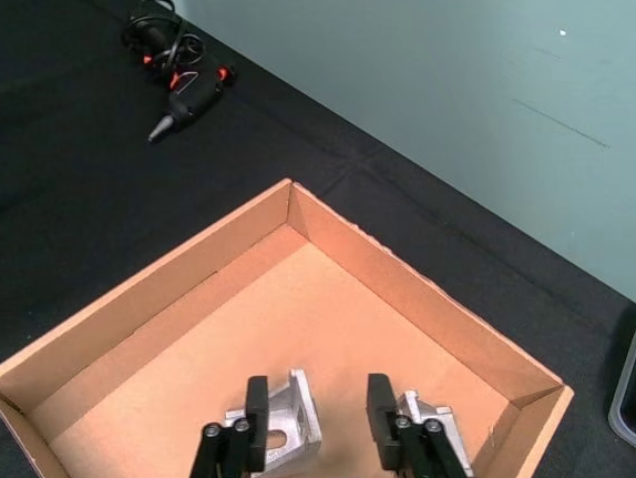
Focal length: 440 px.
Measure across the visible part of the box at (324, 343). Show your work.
Actual span ~ 24.3 cm
Opposite edges: (32, 343), (512, 343)
Span in the image = 512 - 32 = 480 px
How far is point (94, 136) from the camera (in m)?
0.36
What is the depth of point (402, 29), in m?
0.61
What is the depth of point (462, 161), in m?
0.66
